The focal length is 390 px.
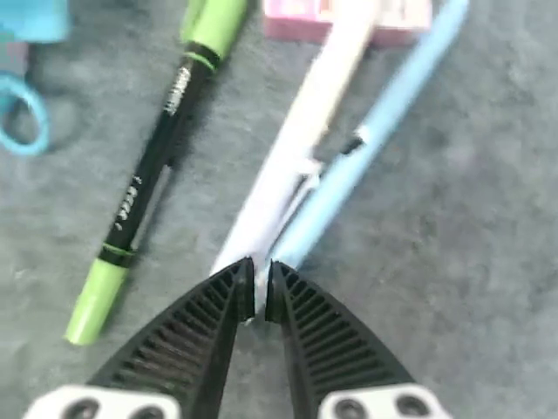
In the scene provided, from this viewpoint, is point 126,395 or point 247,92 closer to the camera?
point 126,395

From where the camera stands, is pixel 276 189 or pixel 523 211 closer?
pixel 276 189

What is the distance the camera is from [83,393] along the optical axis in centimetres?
7.2

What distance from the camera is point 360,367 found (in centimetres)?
8.4

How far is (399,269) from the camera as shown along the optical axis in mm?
142

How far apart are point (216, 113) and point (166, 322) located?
0.241ft

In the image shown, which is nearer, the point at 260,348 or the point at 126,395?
the point at 126,395

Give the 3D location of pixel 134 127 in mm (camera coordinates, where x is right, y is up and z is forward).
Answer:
(-47, 26, 133)

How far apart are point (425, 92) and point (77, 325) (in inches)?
5.58

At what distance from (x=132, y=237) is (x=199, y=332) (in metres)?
0.042

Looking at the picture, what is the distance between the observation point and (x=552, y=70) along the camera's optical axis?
15.6cm

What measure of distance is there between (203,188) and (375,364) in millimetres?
79

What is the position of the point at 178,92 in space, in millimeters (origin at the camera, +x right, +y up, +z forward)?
(-30, 36, 126)

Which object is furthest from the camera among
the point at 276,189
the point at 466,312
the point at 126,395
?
the point at 466,312

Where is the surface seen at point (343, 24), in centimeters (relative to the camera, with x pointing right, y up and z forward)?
(2.1, 5.6, 12.3)

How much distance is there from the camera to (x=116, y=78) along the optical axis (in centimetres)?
13.3

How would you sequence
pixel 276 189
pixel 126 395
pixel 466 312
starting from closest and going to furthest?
pixel 126 395 → pixel 276 189 → pixel 466 312

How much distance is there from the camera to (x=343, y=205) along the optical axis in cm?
14.1

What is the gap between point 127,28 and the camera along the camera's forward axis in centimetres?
13.5

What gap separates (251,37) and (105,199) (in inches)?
2.97

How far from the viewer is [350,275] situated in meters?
0.139

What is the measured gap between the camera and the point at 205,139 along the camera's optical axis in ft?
0.448

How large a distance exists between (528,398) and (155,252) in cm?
14.6
